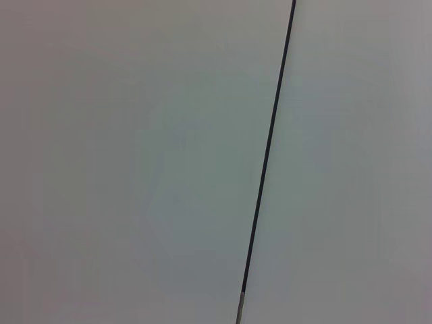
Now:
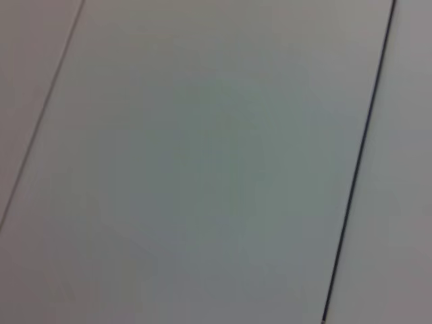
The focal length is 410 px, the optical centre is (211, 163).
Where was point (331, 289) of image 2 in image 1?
[253, 263]
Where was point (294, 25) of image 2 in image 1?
out of view
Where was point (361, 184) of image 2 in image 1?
[278, 156]
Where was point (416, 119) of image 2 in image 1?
[328, 88]
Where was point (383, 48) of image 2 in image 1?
[293, 16]
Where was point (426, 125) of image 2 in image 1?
[338, 93]
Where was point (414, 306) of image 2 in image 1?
[334, 272]
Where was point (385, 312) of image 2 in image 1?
[306, 281]
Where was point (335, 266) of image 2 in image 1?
[256, 241]
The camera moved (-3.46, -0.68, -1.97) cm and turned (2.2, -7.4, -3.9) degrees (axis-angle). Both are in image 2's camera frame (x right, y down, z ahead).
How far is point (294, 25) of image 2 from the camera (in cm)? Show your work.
In image 1: out of view, so can't triangulate
Depth by eye ≈ 45.3 cm
